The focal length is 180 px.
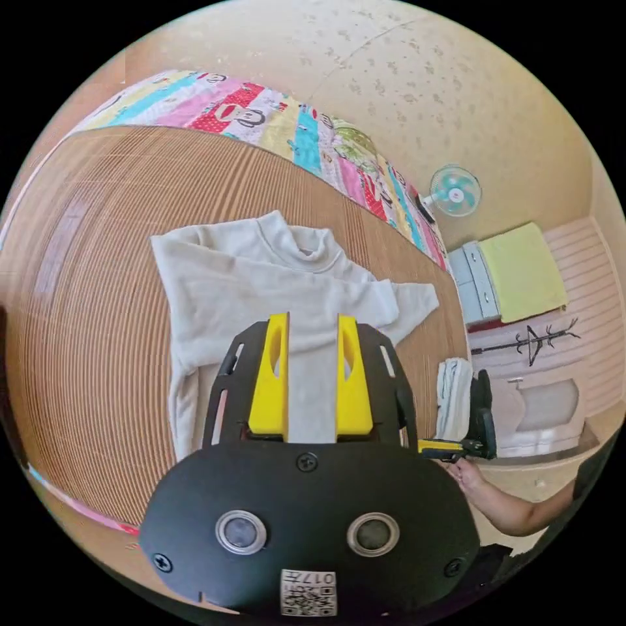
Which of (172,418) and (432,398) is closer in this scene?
(172,418)

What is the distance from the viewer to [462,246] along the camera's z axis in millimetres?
1867

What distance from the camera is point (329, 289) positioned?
401 mm

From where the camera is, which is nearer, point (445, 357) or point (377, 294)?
point (377, 294)

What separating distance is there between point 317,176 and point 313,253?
0.361m

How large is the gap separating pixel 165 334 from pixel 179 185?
1.039 feet

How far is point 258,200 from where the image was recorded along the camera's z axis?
36.6 centimetres

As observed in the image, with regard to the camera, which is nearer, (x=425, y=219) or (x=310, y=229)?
(x=310, y=229)

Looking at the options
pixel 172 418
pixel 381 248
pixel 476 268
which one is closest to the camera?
pixel 172 418

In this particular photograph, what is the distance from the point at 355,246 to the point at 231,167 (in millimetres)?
413

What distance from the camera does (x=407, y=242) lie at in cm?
78.8

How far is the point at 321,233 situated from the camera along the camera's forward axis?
1.419 ft

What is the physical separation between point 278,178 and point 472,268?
2471 millimetres

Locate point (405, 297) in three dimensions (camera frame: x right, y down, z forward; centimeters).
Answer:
(32.3, -7.5, 60.9)

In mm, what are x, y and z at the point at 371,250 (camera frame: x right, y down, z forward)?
(188, -228, 571)

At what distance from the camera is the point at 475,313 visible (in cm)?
170.0

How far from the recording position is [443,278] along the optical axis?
3.218 feet

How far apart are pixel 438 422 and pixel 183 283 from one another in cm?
97.1

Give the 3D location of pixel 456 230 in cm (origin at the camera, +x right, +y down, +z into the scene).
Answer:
(171.2, -106.3, 167.3)

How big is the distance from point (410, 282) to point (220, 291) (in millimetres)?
688

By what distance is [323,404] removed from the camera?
0.339 metres

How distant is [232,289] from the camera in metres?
0.285

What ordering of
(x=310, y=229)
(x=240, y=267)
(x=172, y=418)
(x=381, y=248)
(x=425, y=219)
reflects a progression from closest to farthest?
(x=172, y=418), (x=240, y=267), (x=310, y=229), (x=381, y=248), (x=425, y=219)
